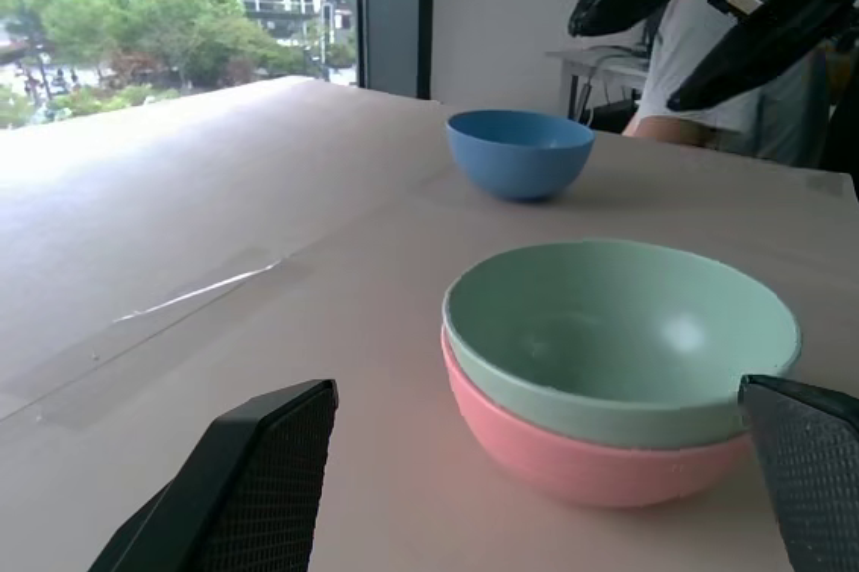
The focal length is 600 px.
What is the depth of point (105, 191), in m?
0.495
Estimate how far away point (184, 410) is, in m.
0.271
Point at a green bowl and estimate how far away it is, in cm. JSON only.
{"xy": [609, 342], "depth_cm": 29.9}
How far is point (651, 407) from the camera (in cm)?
18.6
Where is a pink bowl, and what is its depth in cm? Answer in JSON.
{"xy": [582, 472], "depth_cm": 20.8}
